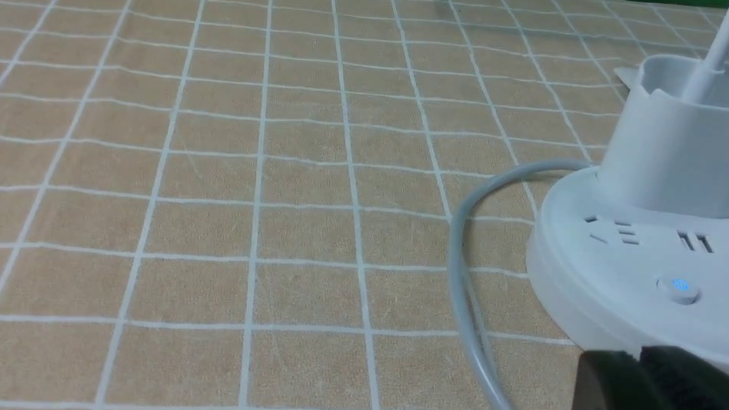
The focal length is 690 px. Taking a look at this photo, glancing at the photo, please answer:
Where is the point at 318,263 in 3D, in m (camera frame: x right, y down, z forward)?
(-0.021, 0.027, 0.324)

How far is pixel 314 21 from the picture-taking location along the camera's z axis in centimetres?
54.3

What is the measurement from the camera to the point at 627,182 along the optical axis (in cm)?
33.0

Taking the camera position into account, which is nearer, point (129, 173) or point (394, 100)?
point (129, 173)

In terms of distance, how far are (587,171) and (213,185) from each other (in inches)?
7.62

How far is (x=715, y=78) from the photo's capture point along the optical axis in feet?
1.05

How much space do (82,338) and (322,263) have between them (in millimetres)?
107

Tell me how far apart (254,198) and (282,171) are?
2.9 centimetres

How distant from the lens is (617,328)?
0.918 ft

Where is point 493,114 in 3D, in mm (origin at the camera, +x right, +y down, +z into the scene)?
(84, -59, 457)

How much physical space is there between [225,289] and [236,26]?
10.88 inches

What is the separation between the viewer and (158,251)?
12.63 inches

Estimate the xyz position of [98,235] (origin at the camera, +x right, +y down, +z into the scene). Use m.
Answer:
(-0.124, 0.014, 0.326)

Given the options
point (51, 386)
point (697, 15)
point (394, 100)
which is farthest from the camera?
point (697, 15)

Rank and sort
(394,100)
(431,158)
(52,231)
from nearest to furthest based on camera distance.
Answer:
(52,231) → (431,158) → (394,100)

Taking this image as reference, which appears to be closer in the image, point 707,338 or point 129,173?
point 707,338

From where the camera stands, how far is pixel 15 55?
1.488 feet

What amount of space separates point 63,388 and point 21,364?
21 millimetres

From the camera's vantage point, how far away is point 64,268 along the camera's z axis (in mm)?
306

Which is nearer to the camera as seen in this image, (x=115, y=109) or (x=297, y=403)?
(x=297, y=403)

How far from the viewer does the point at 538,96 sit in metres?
0.48

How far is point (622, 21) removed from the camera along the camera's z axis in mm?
613

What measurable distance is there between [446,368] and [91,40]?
1.131ft
